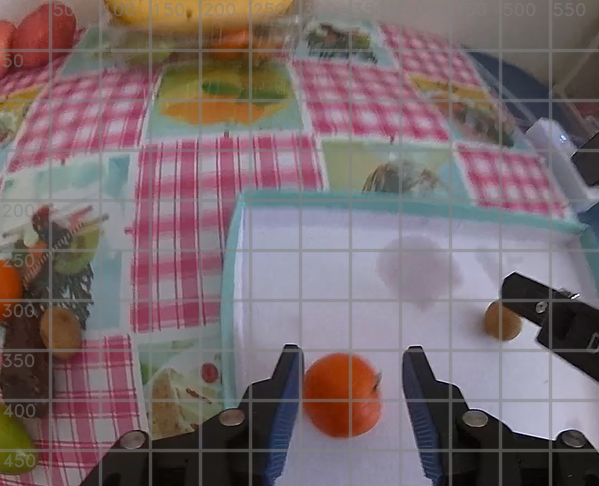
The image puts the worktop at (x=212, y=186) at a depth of 8 inches.
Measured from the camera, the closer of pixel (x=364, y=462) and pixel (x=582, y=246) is pixel (x=364, y=462).
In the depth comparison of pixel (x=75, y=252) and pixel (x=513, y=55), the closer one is pixel (x=75, y=252).
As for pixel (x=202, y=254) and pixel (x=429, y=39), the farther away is pixel (x=429, y=39).
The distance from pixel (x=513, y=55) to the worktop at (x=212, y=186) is 22 inches.
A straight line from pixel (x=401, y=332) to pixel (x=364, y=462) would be 3 inches long.
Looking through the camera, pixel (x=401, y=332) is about 7 inches away.
